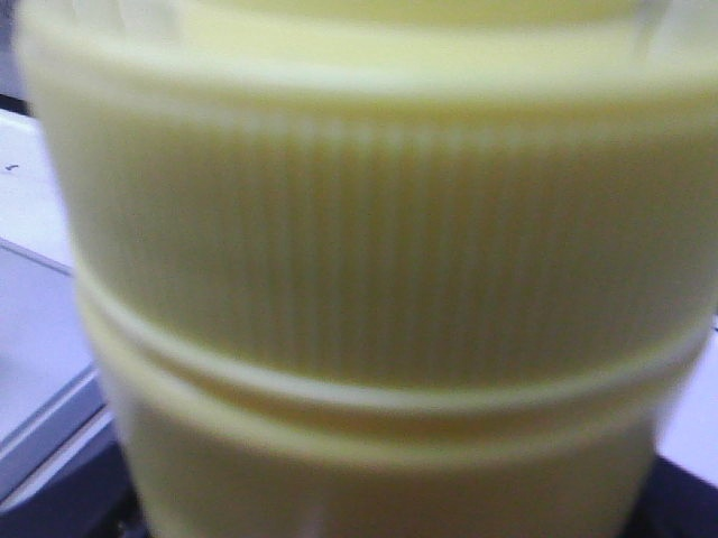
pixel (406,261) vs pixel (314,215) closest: pixel (406,261)
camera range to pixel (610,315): 14 centimeters
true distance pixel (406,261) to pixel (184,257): 9 centimeters
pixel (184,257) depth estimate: 14 centimeters
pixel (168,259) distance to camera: 15 centimeters
